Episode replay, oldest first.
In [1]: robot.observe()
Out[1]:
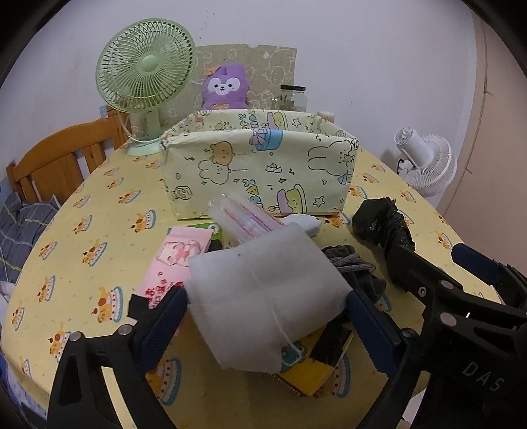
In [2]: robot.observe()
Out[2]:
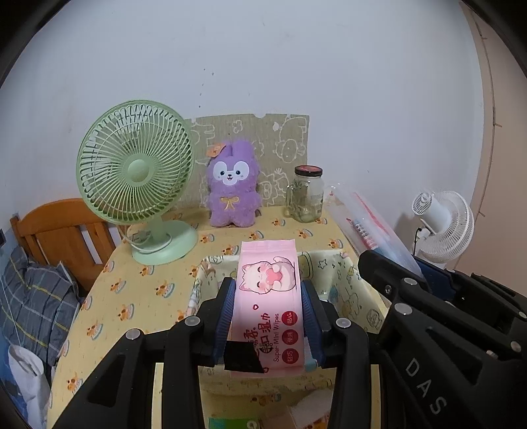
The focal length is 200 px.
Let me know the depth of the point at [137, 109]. Roughly 8.8 inches from the viewpoint.
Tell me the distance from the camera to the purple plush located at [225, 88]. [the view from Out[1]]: I'd estimate 17.7 inches.
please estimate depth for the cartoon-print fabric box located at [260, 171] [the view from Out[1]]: Approximately 7.4 inches.
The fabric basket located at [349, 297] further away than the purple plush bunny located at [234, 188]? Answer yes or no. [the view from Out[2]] No.
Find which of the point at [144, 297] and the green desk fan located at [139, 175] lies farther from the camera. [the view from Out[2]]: That's the point at [144, 297].
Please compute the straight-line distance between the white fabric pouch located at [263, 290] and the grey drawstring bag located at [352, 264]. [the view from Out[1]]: 2.8 inches or so.
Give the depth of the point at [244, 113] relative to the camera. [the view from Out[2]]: Depth: 18.9 inches.
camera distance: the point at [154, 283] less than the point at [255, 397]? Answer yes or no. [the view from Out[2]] No.
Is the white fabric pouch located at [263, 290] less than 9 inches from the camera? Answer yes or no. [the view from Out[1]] Yes.
